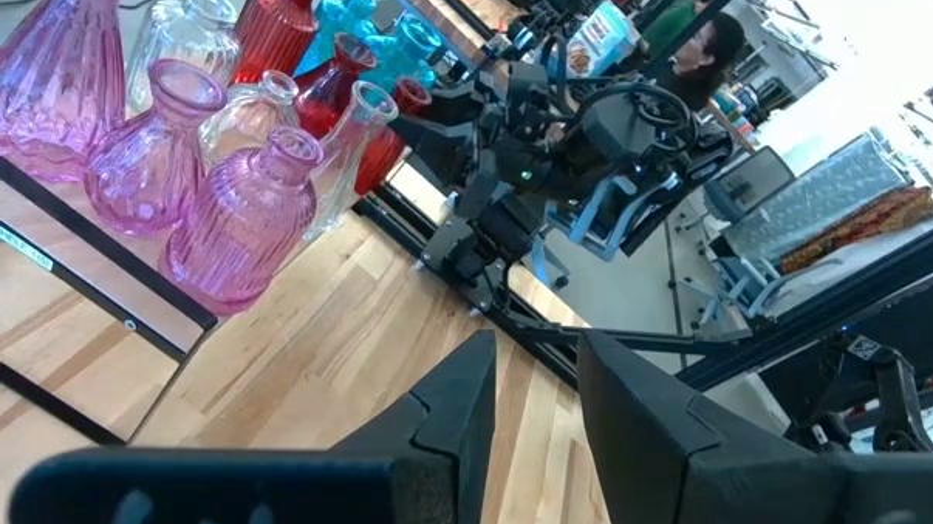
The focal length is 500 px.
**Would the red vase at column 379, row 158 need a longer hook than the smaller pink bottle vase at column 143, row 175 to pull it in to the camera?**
Yes

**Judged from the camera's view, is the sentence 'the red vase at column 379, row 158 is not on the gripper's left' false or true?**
False

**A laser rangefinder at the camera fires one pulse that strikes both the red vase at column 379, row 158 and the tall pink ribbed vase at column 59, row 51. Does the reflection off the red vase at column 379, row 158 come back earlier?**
No

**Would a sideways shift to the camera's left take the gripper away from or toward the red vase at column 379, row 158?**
Toward

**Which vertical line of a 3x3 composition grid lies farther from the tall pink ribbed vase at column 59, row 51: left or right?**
Right

